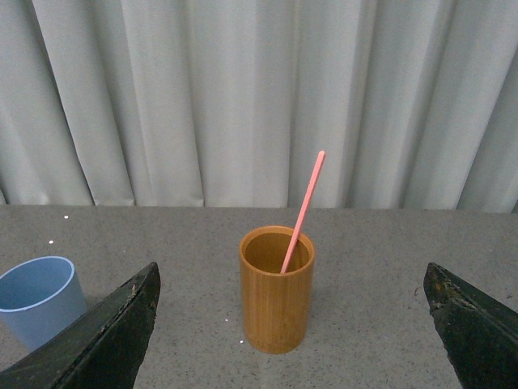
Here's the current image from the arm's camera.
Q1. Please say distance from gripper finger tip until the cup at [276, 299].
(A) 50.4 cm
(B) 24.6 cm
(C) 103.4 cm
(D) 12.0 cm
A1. (B) 24.6 cm

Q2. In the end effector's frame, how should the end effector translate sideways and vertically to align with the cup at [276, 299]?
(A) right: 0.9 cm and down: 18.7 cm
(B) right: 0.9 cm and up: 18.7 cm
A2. (A) right: 0.9 cm and down: 18.7 cm

